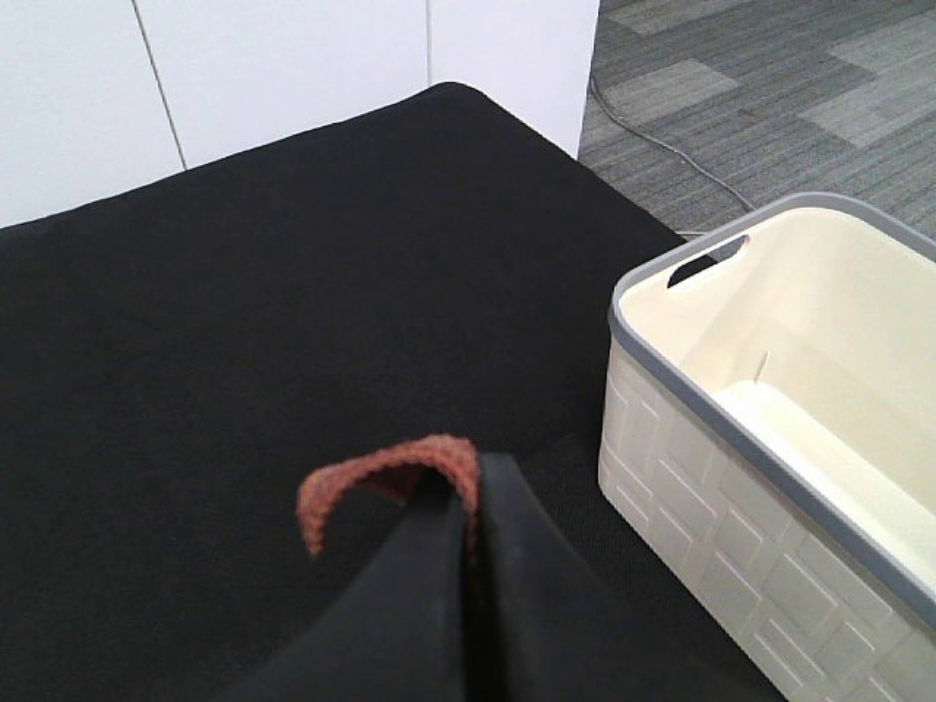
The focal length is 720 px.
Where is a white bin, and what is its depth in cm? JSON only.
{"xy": [710, 461], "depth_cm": 45.1}
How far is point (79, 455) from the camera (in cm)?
63.1
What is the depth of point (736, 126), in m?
2.270
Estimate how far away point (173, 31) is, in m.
0.853
